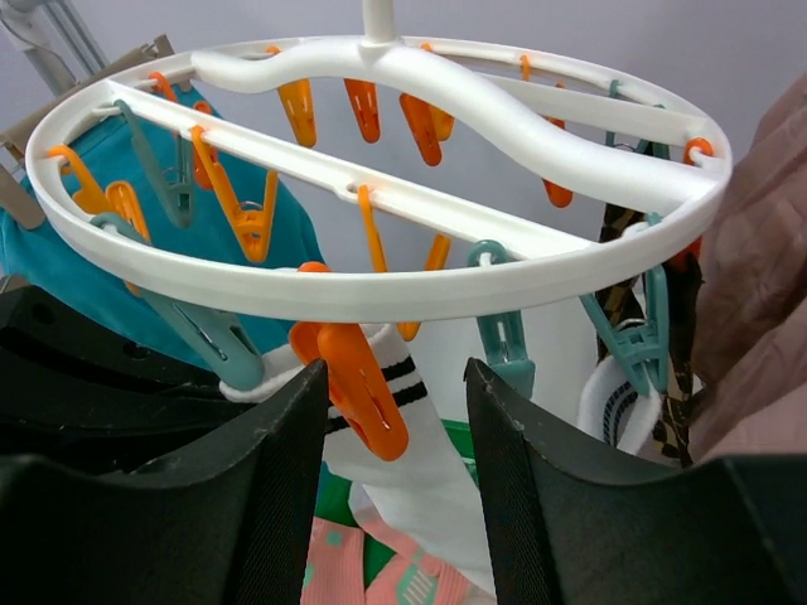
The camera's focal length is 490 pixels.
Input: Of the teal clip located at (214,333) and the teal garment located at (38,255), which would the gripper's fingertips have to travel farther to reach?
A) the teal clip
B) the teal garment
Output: B
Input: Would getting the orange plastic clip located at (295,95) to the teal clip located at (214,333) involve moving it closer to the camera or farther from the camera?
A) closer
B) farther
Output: A
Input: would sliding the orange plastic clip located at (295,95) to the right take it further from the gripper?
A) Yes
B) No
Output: B
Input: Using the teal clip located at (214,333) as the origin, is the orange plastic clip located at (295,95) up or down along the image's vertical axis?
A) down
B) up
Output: B
